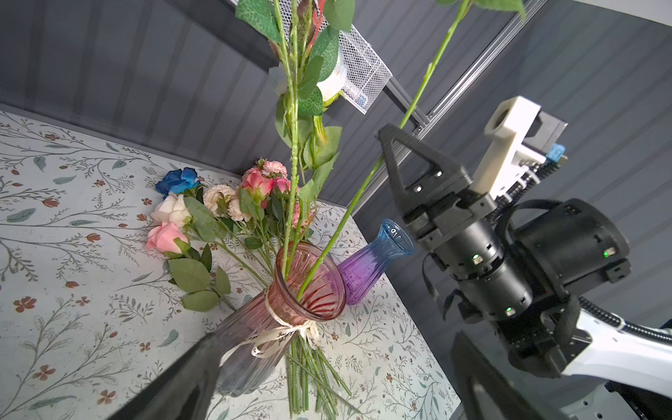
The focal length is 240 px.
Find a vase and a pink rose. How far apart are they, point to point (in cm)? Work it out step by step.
Vase: at (362, 268), depth ~ 57.1 cm
Pink rose: at (162, 235), depth ~ 37.4 cm
Difference in the image plane ~ 35.5 cm
Depth difference = 57.1 - 37.4 = 19.7 cm
Total distance = sqrt(difference in the image plane**2 + depth difference**2) = sqrt(35.5**2 + 19.7**2) = 40.6 cm
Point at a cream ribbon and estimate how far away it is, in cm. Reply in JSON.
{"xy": [309, 330], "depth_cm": 28.7}
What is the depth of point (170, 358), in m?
0.317
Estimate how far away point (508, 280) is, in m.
0.217
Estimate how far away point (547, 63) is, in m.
0.699
